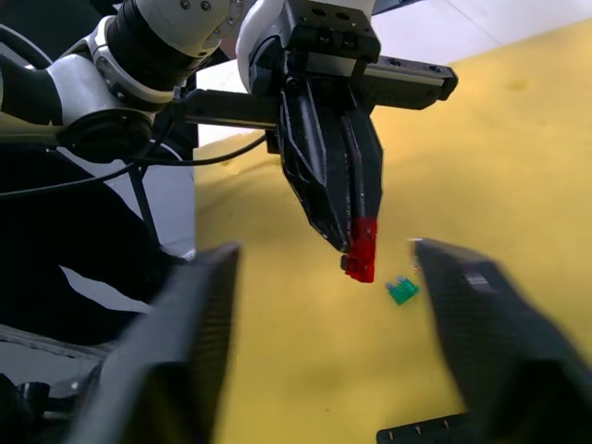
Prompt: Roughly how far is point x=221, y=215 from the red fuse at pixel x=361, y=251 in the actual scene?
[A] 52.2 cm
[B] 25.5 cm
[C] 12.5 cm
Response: B

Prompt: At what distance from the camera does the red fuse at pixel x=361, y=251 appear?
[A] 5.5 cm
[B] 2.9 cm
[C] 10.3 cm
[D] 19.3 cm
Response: C

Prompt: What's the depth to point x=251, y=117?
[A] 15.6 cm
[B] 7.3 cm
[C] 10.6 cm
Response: A

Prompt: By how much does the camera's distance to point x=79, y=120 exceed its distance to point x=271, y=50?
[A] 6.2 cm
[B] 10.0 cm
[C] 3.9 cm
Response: B

